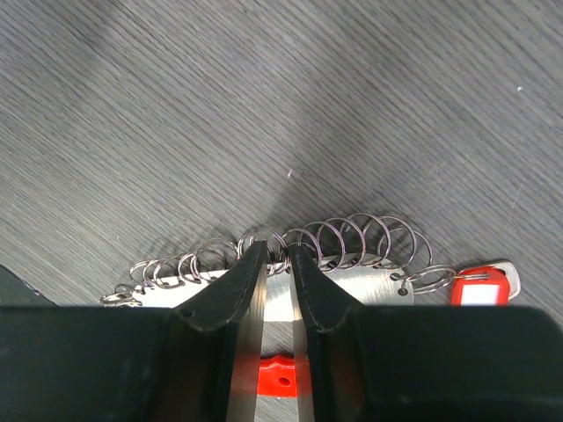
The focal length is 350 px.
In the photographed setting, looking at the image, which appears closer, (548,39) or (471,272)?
(548,39)

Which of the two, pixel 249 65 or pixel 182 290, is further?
pixel 182 290

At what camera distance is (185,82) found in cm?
13.7

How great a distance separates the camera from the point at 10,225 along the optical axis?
0.196m

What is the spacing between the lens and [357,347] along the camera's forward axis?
0.038 metres

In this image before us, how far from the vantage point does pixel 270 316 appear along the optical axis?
17.7 cm

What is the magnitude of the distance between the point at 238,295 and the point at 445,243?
95 millimetres

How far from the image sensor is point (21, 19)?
0.142 meters

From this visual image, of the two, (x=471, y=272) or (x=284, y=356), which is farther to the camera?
(x=284, y=356)

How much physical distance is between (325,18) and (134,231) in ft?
0.437

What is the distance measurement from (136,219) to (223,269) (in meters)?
0.051

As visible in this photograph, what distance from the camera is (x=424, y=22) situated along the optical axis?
111mm

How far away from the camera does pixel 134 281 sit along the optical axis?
7.59 inches

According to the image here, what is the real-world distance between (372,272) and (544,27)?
0.103 m

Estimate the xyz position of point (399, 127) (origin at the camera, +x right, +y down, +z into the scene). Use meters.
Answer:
(0.043, -0.030, 0.126)

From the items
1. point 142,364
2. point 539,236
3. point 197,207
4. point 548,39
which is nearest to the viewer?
point 142,364

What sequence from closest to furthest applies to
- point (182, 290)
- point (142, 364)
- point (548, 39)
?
point (142, 364) → point (548, 39) → point (182, 290)

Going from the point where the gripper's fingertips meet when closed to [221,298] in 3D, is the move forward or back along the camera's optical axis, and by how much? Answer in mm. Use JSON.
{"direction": "back", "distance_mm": 63}

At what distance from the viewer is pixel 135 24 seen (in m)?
0.132

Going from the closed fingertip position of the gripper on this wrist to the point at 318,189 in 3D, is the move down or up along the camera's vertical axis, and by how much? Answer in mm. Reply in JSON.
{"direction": "up", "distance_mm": 27}

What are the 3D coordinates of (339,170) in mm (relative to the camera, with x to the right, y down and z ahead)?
(23, -16, 138)

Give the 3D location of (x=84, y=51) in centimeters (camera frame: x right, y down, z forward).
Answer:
(-8.2, -6.6, 14.1)

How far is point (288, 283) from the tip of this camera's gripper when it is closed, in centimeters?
2.4

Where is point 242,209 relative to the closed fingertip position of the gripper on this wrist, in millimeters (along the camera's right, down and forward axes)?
(-16, -18, 7)

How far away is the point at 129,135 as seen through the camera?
153 millimetres

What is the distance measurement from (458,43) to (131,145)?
0.445 feet

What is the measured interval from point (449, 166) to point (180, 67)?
0.110 metres
